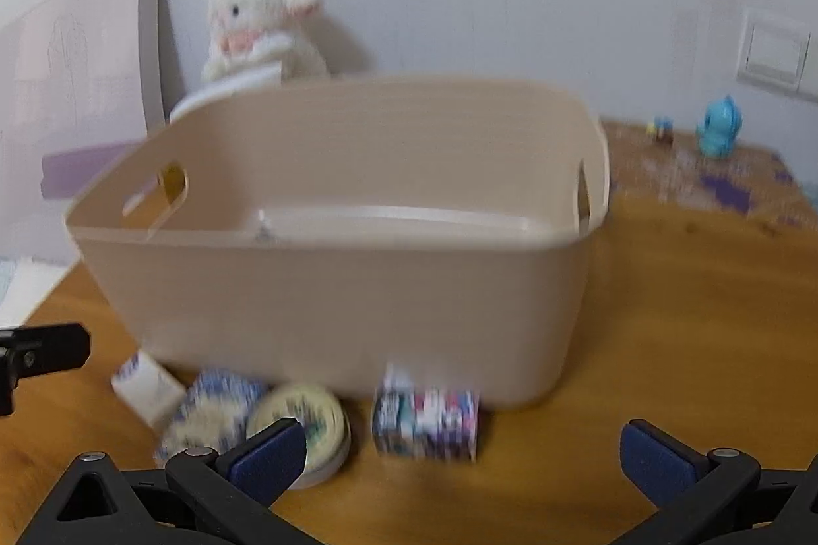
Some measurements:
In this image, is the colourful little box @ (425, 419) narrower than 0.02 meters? No
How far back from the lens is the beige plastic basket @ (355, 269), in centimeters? 18.0 centimeters
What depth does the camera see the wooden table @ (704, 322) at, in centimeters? 30.5 centimeters
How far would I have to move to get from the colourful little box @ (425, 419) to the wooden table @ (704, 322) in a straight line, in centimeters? 19.9 centimeters
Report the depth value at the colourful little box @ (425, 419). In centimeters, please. 22.8 centimeters
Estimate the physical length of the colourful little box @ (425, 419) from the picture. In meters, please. 0.050 meters
